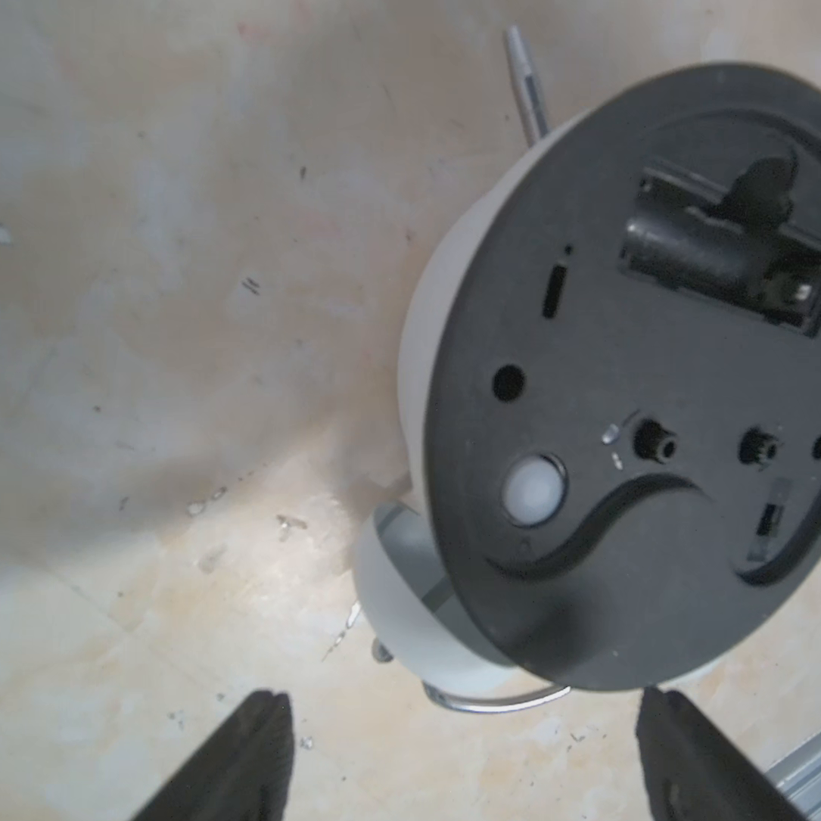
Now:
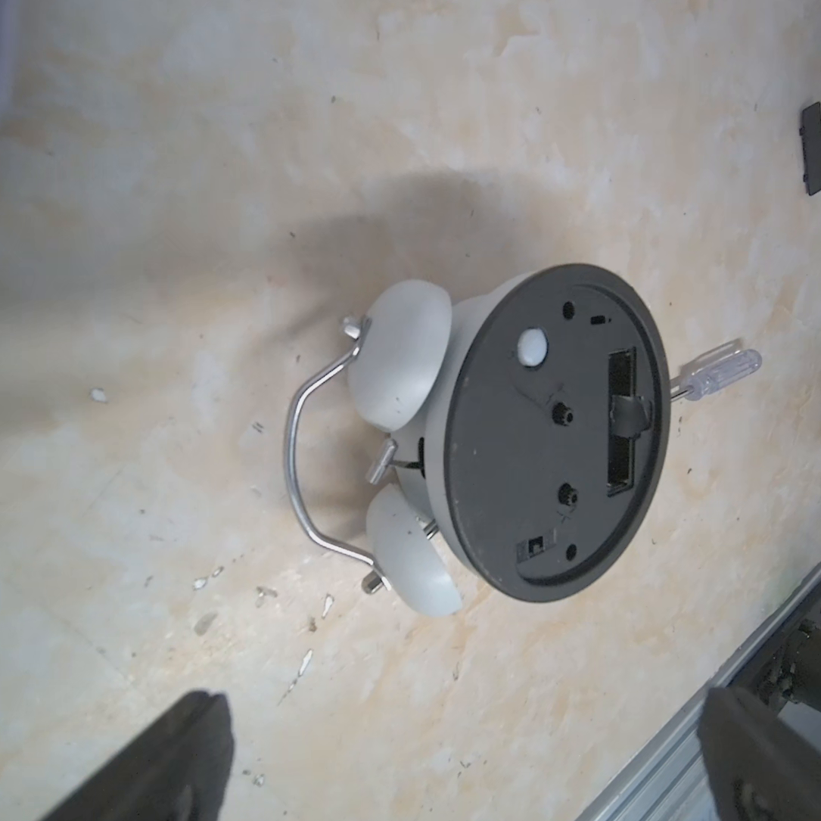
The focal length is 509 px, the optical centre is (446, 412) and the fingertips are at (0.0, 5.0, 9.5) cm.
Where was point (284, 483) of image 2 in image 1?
[300, 370]
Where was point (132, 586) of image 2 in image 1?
[102, 510]
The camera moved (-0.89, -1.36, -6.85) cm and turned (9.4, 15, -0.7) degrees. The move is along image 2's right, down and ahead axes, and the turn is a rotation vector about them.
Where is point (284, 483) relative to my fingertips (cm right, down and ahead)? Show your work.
Match in image 1: (300, 370)
Lens distortion: small
With the camera's turn undone = (300, 370) rotated by (-9.4, -15, 0.7) degrees = (140, 451)
Disparity in x = 140 - 284 = -144 px
Pixels from centre = 140 - 446 = -306 px
Depth = (focal length * move right - pixels from centre * move ahead) / disparity = (509 * (-0.89) - (-306) * (-6.85)) / (-144) = (-453.01 - 2096.1) / (-144) = -2549.11 / (-144) = 17.7 cm
Right of the camera ~ -5.7 cm
Down from the camera ~ 2.3 cm
Offset = (right, down, depth) - fingertips = (-5.7, 2.3, 17.7) - (0.0, 5.0, 9.5) = (-5.7, -2.7, 8.2) cm
Between the fingers? no
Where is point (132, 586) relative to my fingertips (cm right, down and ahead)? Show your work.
Match in image 1: (102, 510)
Lens distortion: small
With the camera's turn undone = (102, 510) rotated by (-9.4, -15, 0.7) degrees = (-173, 635)
Disparity in x = -173 - 132 = -305 px
Pixels from centre = -173 - 446 = -619 px
Depth = (focal length * move right - pixels from centre * move ahead) / disparity = (509 * (-0.89) - (-619) * (-6.85)) / (-305) = (-453.01 - 4240.15) / (-305) = -4693.16 / (-305) = 15.4 cm
Right of the camera ~ -9.6 cm
Down from the camera ~ 4.9 cm
Offset = (right, down, depth) - fingertips = (-9.6, 4.9, 15.4) - (0.0, 5.0, 9.5) = (-9.6, -0.1, 5.9) cm
Between the fingers? no
